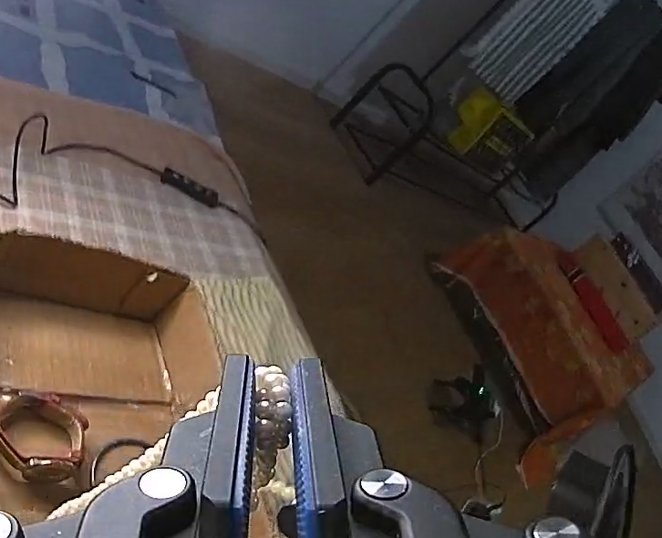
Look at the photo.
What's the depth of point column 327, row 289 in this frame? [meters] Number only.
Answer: 1.37
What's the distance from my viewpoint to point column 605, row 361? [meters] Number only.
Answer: 1.62
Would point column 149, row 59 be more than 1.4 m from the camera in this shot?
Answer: no
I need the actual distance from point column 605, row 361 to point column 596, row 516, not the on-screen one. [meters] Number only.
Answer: 1.67
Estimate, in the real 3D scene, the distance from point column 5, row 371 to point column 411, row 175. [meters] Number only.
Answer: 2.20
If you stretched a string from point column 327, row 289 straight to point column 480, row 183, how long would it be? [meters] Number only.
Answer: 2.09
